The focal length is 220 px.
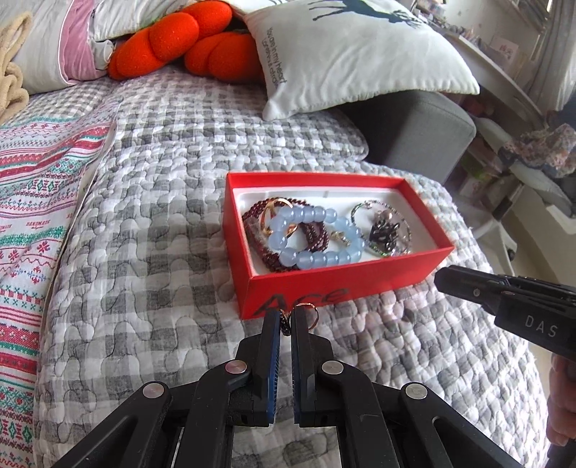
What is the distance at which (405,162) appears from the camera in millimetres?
429

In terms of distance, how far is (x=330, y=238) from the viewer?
0.200 metres

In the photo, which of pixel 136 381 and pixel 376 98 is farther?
pixel 376 98

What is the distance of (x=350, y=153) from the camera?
42.0cm

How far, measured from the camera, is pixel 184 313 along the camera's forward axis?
0.170 meters

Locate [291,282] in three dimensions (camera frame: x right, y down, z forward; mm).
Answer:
(2, 24, 153)

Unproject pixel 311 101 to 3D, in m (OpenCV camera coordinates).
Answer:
(0.038, -0.232, 0.391)

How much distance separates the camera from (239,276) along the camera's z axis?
0.170 m

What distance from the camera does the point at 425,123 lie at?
1.207 feet

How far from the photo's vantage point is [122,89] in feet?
1.441

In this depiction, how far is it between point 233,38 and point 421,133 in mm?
454

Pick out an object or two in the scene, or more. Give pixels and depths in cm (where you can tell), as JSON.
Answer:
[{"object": "dark red bead bracelet", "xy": [271, 260]}, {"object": "orange cushion", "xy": [187, 43], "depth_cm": 45.9}, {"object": "striped blanket", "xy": [32, 201]}, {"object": "red box", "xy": [306, 288], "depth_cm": 16.5}, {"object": "pale blue bead bracelet", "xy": [317, 236]}]

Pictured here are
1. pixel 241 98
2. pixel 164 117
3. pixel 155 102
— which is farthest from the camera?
pixel 241 98

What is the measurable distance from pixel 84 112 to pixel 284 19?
0.467 metres

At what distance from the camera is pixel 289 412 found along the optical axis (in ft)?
0.468

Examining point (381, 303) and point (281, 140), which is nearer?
point (381, 303)

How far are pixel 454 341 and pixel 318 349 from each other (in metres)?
0.195

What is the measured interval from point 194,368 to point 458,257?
12.29 inches
